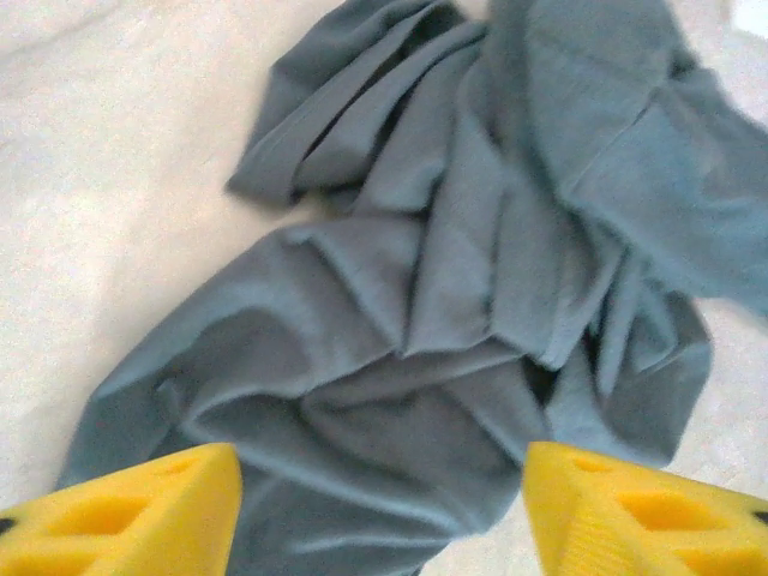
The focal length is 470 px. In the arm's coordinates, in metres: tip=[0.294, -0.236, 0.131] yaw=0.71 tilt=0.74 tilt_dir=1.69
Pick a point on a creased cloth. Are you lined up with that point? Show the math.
Creased cloth: at (456, 288)
Where the gripper would land if lowered vertically: (270, 409)
Offset right in the image: about 0.061 m
Offset up in the image: about 0.046 m
Image right, in the arm's axes = (cos(yaw), sin(yaw)) = (cos(0.71), sin(0.71)) = (0.758, 0.652)
Image up, in the arm's axes = (-sin(yaw), cos(yaw)) = (-0.652, 0.758)
Move = offset right * image right + offset up * image up = 0.061 * (0.758, 0.652) + 0.046 * (-0.652, 0.758) = (0.016, 0.075) m
Goal = tip + move = (0.294, -0.236) + (0.016, 0.075) = (0.310, -0.161) m
Length of the move = sqrt(0.016^2 + 0.075^2) = 0.077 m
Lined up (within 0.02 m)? 0.077 >= 0.02, so no
